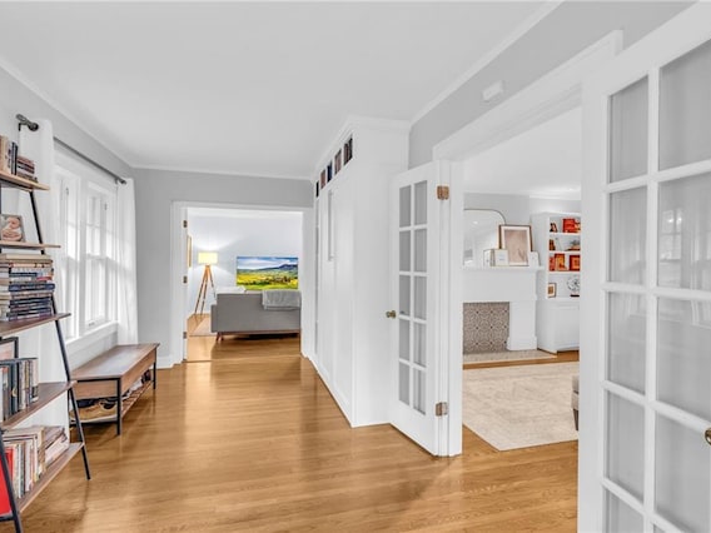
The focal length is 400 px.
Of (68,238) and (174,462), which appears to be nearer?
(174,462)

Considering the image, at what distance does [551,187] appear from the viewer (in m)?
5.73

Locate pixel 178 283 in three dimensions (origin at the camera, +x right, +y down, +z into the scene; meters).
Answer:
(-2.22, 0.21, 5.12)

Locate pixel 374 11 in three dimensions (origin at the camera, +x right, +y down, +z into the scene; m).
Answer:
(0.09, -1.16, 1.82)

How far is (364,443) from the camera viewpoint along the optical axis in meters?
2.88

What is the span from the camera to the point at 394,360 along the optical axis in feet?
10.4

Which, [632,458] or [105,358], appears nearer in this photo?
[632,458]

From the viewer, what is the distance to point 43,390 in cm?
236

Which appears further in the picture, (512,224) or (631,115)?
(512,224)

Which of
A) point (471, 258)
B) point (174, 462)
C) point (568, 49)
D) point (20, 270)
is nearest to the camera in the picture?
point (568, 49)

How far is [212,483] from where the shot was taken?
2.38 m

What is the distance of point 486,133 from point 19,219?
2.70 metres

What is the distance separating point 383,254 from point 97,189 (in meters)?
2.92

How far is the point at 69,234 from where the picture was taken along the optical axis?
3.51 m

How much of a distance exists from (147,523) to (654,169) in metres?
2.62

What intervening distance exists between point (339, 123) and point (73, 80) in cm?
180

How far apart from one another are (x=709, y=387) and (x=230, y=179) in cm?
509

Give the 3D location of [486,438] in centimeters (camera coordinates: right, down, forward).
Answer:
(98, 129, 297)

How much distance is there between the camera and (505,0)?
1.71m

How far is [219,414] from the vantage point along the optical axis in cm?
349

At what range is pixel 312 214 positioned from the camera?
551 centimetres

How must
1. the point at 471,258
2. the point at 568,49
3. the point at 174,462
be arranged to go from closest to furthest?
the point at 568,49
the point at 174,462
the point at 471,258

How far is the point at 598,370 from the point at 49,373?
309cm
